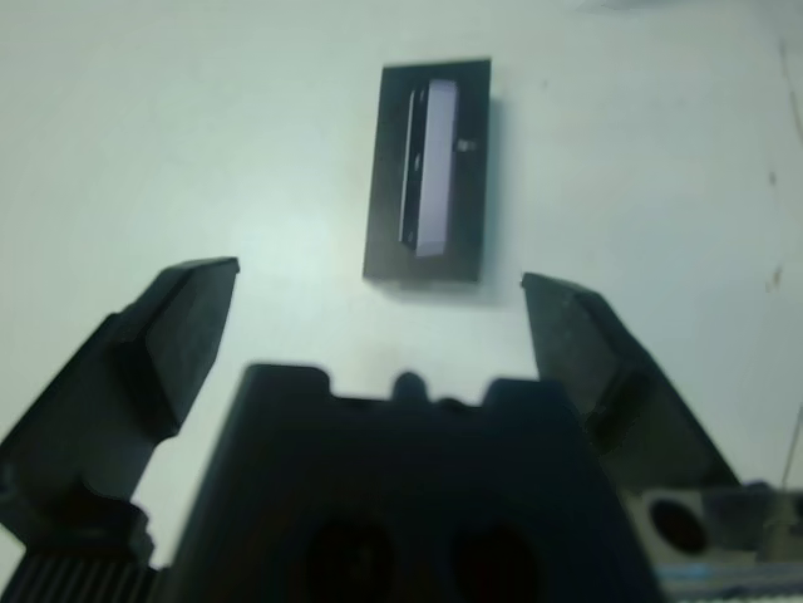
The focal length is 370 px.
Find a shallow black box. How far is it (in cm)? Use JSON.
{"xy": [430, 153], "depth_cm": 18.7}
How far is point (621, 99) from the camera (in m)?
0.191
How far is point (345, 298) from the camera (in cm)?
21.1
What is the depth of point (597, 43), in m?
0.197
